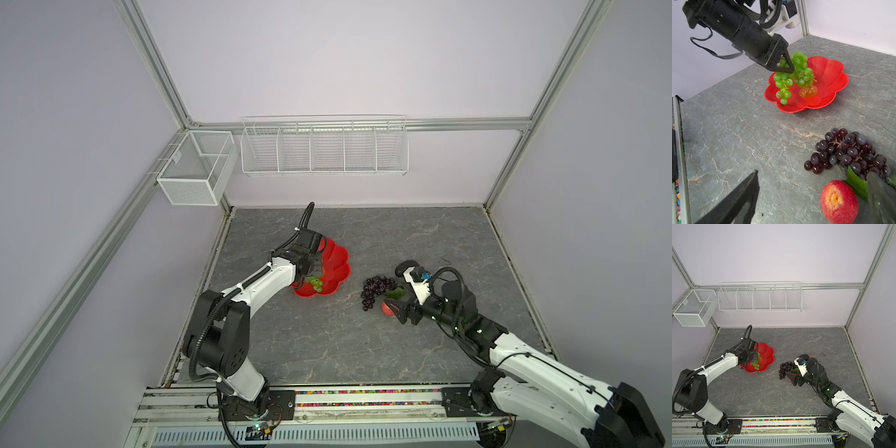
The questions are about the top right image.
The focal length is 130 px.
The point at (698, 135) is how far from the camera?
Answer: About 44.5 centimeters from the camera.
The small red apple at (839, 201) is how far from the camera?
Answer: About 16.9 centimeters from the camera.
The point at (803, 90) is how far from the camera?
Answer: About 41.4 centimeters from the camera.
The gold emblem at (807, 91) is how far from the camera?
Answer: About 41.0 centimeters from the camera.
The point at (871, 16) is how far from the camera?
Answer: About 41.8 centimeters from the camera.
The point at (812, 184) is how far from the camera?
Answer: About 24.2 centimeters from the camera.
